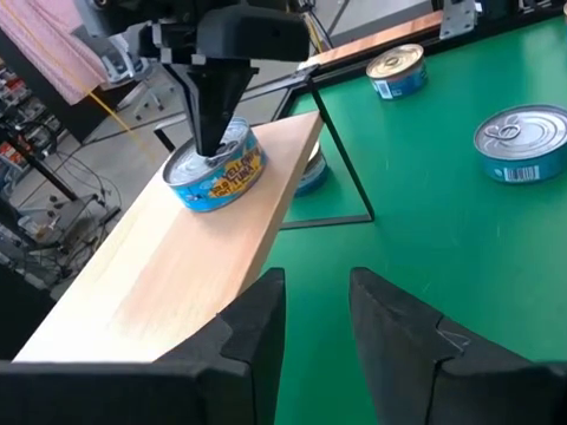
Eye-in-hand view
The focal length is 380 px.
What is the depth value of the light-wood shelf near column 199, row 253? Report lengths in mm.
282 millimetres
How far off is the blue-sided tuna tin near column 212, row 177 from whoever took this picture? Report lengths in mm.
290 millimetres
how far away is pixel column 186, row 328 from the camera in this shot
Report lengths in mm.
231 millimetres
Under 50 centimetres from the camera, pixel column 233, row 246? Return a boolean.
True
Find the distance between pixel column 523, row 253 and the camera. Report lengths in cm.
31.9 centimetres
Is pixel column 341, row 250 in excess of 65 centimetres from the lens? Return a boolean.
False
